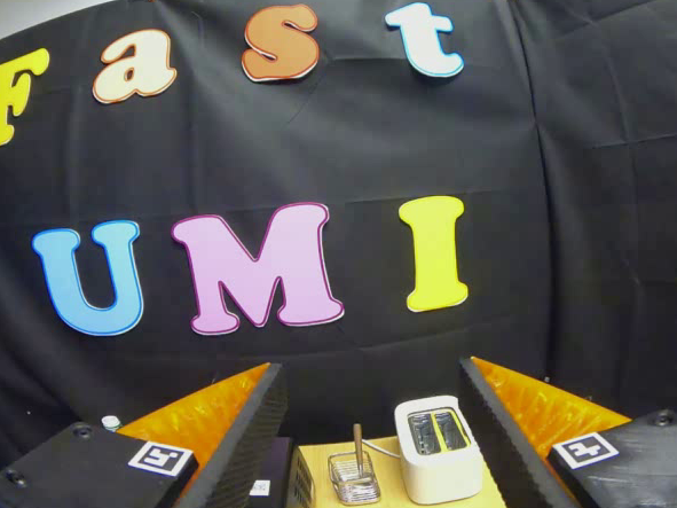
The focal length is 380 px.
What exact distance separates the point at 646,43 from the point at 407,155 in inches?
29.90

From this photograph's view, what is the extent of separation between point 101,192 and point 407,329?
860mm

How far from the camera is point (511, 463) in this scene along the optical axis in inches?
3.19

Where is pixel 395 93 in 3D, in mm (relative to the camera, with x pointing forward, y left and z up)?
(885, -144, 476)

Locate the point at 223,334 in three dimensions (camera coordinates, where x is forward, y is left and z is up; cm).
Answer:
(86.1, 27.6, -22.6)

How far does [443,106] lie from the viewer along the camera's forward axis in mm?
906

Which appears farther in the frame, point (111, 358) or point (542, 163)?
point (542, 163)

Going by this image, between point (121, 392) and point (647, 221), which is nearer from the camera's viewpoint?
point (647, 221)

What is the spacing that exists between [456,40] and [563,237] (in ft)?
2.439

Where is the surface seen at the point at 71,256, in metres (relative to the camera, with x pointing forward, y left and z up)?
(0.794, 0.692, -0.033)

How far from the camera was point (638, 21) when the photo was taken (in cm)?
54.1

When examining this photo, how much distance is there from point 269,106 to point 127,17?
0.587 metres

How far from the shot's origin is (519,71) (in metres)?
0.947

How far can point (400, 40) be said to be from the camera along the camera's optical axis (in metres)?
0.881

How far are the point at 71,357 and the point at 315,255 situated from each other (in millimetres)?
780

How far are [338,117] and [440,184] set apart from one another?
321 mm

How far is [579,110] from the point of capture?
82.1 cm

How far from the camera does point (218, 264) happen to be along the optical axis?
0.846 meters

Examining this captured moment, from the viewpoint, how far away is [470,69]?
0.916 m

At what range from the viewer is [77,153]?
0.772 m

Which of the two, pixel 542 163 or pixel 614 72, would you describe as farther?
pixel 542 163
